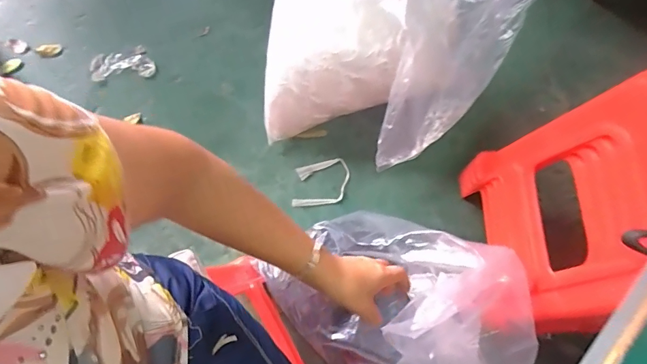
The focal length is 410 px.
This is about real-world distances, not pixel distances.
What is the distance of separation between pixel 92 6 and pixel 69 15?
94 millimetres

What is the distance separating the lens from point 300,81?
947mm

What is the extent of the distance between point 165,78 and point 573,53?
112.3 centimetres

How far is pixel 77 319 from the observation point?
0.824ft

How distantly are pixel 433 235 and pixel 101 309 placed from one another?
1.915ft

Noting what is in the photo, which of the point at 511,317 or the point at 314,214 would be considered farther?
the point at 314,214

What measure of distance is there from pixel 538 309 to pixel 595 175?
0.279 meters

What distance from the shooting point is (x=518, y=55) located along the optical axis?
128.3 centimetres

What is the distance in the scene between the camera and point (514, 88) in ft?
3.980

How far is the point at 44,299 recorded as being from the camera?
20.8cm

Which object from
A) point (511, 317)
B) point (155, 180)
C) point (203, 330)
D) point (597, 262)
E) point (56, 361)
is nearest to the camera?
point (56, 361)

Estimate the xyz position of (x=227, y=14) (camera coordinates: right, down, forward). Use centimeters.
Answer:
(-26.6, -46.5, 115.1)

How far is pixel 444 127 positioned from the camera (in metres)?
0.873

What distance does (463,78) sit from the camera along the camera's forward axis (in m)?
0.867

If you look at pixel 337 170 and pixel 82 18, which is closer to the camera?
pixel 337 170

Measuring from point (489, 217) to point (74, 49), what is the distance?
119.2 centimetres

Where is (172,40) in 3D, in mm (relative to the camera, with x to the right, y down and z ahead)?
(-420, -394, 1152)

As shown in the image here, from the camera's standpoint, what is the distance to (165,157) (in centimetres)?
32.6

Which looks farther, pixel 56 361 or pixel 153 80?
pixel 153 80

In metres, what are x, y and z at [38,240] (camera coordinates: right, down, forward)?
(-0.122, 0.025, 0.177)

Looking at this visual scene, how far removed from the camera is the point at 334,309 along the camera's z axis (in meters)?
0.854

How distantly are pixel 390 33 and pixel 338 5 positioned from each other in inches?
5.66

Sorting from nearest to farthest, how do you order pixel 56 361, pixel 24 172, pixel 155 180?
1. pixel 24 172
2. pixel 56 361
3. pixel 155 180
